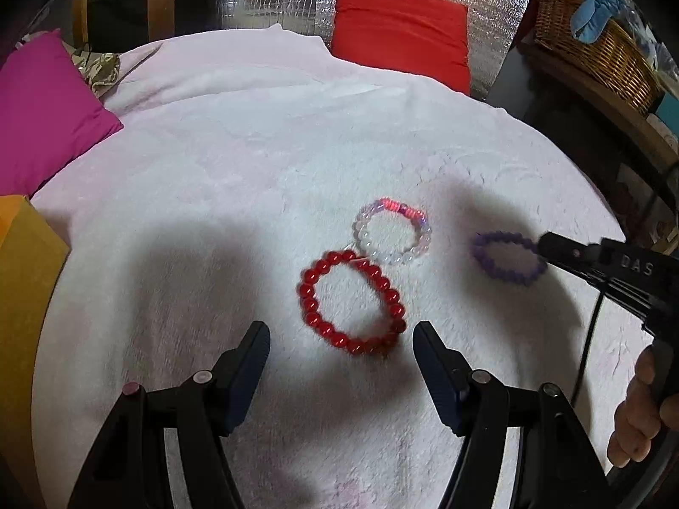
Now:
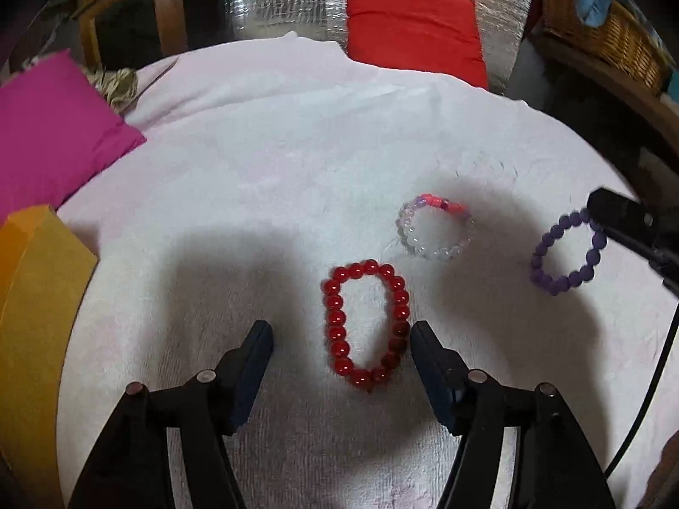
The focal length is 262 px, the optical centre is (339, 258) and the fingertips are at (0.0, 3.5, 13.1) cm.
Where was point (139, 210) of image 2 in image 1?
[111, 200]
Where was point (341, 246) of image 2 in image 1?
[297, 246]
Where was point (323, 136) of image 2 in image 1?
[291, 133]
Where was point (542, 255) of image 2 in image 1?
[493, 260]
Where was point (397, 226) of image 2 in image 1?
[353, 229]
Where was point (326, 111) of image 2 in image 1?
[299, 107]
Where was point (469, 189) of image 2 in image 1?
[430, 195]
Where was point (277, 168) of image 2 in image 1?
[242, 164]
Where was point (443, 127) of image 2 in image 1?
[413, 130]
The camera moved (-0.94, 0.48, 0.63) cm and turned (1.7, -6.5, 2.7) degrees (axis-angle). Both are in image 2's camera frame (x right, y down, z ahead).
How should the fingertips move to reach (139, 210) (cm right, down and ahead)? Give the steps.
Match in image 1: (111, 200)
Lens distortion: too large to triangulate
Estimated depth ~ 17.0 cm
Right of the camera ~ -16.8 cm
Down from the camera ~ -4.1 cm
Offset = (right, down, depth) - fingertips = (-16.8, -4.1, 17.0) - (0.0, 3.5, 13.1) = (-16.8, -7.6, 3.9) cm
If I closed now, would that point be between the fingertips? no
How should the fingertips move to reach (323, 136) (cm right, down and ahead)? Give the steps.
Match in image 1: (291, 133)
Lens distortion: too large to triangulate
Estimated depth ~ 22.7 cm
Right of the camera ~ -1.5 cm
Down from the camera ~ -11.5 cm
Offset = (right, down, depth) - fingertips = (-1.5, -11.5, 22.7) - (0.0, 3.5, 13.1) = (-1.5, -15.0, 9.6) cm
If I closed now, would that point be between the fingertips? no
